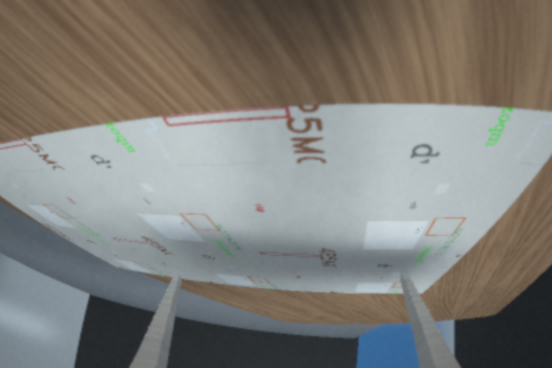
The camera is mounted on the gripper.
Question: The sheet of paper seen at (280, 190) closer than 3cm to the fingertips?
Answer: no

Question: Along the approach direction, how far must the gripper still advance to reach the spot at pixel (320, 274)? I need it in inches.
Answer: 1.5in

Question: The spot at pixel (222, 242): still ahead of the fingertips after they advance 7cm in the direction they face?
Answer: no

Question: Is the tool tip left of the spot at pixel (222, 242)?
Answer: no

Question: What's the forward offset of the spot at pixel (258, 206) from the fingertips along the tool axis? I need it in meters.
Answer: 0.006m

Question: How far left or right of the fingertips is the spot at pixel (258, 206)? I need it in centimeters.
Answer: 1.5cm left

